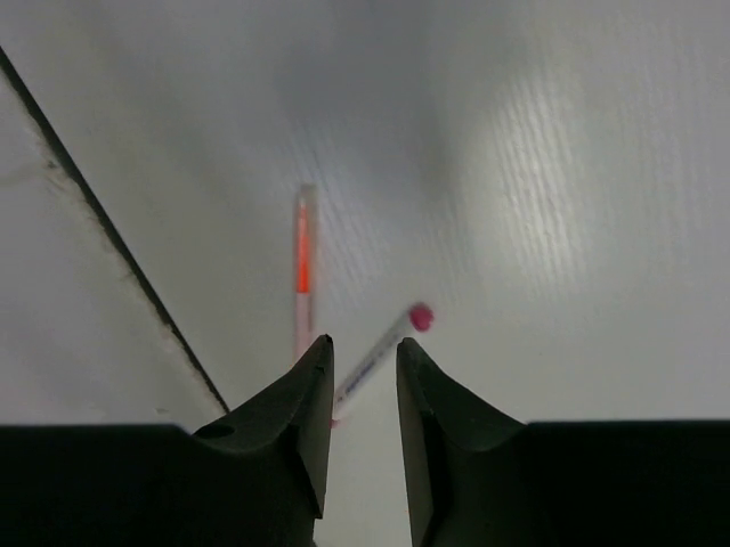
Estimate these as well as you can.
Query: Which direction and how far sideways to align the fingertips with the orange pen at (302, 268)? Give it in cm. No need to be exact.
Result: 3 left
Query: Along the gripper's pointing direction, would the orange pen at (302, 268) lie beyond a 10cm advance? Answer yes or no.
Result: no
